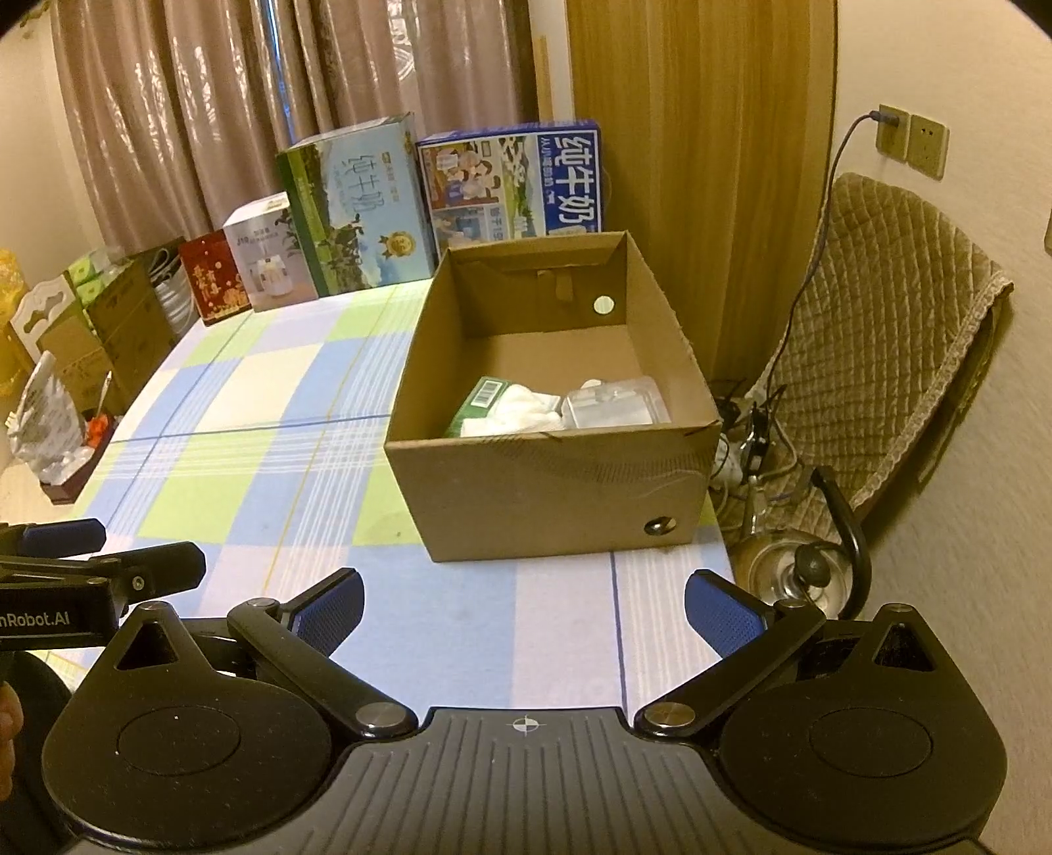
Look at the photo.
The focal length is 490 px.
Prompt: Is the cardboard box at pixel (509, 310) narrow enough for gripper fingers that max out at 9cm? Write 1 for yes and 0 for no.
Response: 0

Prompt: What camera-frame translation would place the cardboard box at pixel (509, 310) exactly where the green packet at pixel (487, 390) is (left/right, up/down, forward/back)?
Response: Left by 1.5cm, down by 12.0cm, back by 14.1cm.

